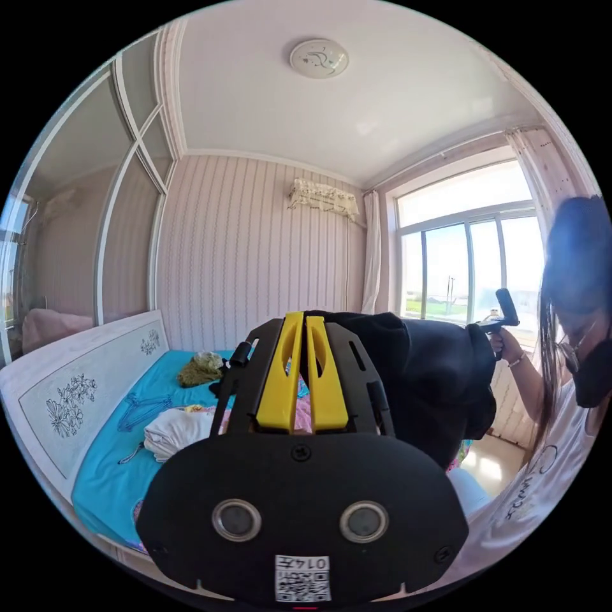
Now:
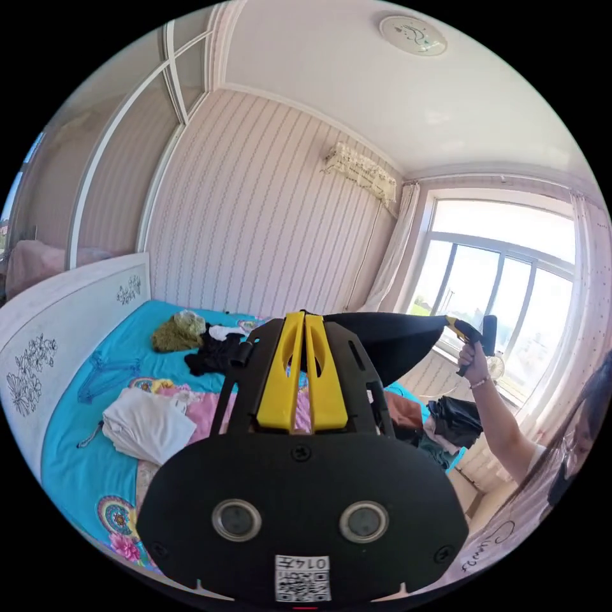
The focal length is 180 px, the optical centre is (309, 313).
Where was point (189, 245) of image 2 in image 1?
[194, 297]
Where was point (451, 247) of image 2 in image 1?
[420, 235]
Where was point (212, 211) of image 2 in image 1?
[207, 265]
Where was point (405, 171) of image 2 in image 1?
[361, 184]
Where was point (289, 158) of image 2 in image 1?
[259, 205]
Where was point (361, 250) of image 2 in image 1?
[343, 266]
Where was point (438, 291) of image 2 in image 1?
[422, 278]
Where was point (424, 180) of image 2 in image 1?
[379, 186]
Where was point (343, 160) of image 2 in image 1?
[304, 193]
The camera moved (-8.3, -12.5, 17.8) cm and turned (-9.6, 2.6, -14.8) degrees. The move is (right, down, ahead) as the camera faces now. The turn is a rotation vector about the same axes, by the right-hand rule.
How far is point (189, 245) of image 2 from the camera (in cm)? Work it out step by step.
In image 1: (194, 297)
Lens distortion: too large to triangulate
Depth by eye: about 125.1 cm
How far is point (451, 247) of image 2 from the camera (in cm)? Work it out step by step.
In image 1: (420, 235)
Lens distortion: too large to triangulate
Depth by eye: about 159.3 cm
